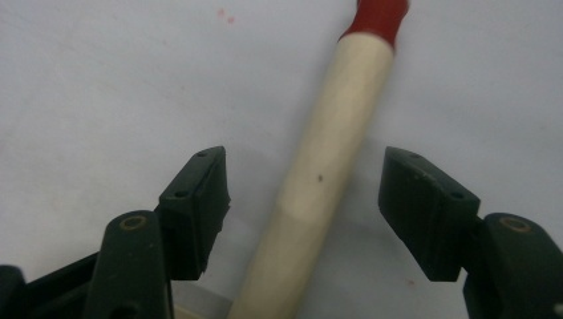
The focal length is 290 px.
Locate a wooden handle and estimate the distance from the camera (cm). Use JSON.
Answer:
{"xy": [325, 145], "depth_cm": 10.6}

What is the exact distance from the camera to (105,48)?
13.1 cm

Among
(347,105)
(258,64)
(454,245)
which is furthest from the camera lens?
(258,64)

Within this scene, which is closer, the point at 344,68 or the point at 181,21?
the point at 344,68

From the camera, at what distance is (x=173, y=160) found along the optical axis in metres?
0.120

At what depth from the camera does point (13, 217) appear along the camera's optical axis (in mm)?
113

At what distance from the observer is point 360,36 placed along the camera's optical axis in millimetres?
115

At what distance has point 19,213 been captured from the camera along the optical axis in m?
0.114

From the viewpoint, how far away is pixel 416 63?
133mm

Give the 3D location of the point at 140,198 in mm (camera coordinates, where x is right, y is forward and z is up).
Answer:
(-57, 116, -16)

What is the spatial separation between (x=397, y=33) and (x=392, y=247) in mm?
98

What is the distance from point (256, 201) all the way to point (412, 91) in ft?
0.278

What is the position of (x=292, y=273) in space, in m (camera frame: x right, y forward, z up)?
(0.004, 0.098, -0.039)

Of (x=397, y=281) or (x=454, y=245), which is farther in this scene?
(x=397, y=281)

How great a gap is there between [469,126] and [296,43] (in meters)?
0.086

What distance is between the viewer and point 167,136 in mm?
122

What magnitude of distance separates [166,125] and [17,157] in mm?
62

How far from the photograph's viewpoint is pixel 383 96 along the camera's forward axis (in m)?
0.128
